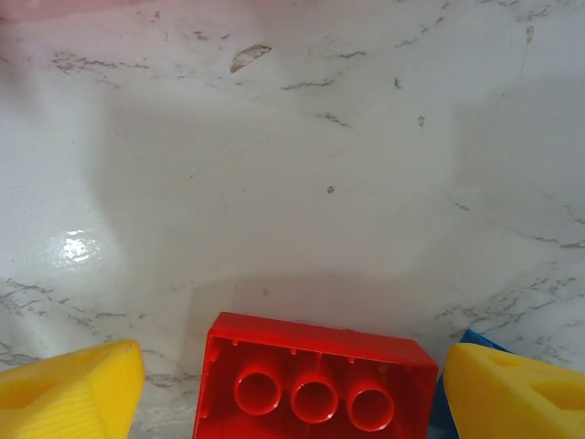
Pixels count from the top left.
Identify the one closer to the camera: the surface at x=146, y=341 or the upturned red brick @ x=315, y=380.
the upturned red brick @ x=315, y=380
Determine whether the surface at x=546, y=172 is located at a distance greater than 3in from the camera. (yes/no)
yes
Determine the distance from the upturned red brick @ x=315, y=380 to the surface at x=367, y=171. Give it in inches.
2.6in
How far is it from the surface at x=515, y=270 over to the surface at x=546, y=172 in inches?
1.3in
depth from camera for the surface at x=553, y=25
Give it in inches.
4.6in
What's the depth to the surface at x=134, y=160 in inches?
4.6in
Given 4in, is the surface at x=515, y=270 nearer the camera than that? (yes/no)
no
